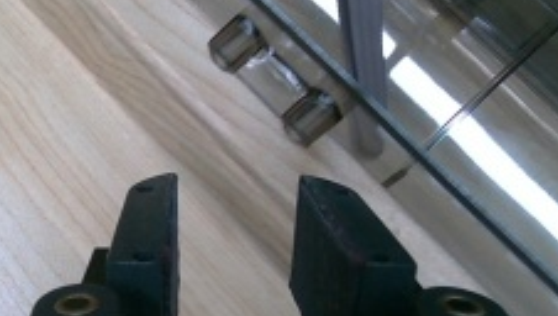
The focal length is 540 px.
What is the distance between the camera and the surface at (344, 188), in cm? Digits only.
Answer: 9.7
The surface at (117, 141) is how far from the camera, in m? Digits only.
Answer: 0.166
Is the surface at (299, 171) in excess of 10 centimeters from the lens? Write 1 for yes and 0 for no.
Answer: 1
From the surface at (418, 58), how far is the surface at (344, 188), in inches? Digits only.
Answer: 4.2
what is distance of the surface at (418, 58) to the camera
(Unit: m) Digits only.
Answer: 0.189
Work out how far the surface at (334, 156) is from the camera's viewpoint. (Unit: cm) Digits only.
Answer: 17.5
